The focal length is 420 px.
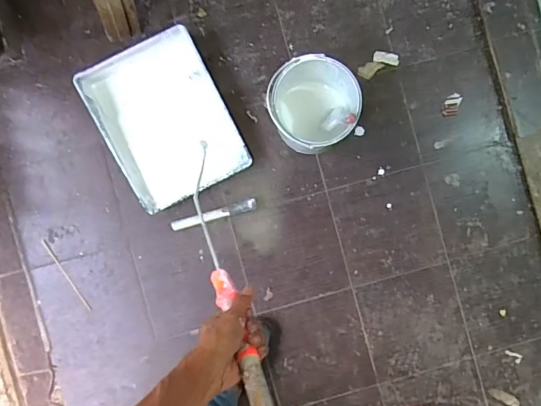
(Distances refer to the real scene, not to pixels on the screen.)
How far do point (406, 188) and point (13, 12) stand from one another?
1052 millimetres

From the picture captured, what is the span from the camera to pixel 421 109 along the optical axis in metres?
1.018

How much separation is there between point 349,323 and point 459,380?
0.314 metres

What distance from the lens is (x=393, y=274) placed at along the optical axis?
3.348 ft

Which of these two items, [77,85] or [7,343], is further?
[7,343]

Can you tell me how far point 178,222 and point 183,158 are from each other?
0.515 feet

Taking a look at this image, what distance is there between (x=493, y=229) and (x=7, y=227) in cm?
120.9

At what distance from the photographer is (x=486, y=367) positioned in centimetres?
101.8

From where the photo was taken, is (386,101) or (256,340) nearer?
(256,340)

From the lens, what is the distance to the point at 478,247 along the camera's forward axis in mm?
1021

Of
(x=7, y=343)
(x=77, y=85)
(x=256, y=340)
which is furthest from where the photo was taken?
(x=7, y=343)

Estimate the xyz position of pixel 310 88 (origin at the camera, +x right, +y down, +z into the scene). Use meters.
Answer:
(0.092, -0.260, 0.945)

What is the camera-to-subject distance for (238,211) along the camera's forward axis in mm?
1010

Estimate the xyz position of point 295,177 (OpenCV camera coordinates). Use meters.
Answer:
(0.063, -0.063, 1.030)

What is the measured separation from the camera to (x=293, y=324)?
1034 mm

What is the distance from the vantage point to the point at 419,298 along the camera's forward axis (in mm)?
1017

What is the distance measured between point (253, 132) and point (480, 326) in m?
0.751

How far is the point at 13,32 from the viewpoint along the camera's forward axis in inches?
41.66

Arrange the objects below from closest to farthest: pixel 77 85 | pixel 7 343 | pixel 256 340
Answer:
1. pixel 256 340
2. pixel 77 85
3. pixel 7 343

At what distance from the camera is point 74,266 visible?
106.1 cm

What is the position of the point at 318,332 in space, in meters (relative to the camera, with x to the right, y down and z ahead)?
(0.121, 0.322, 1.026)

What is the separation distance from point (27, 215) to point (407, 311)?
964 mm
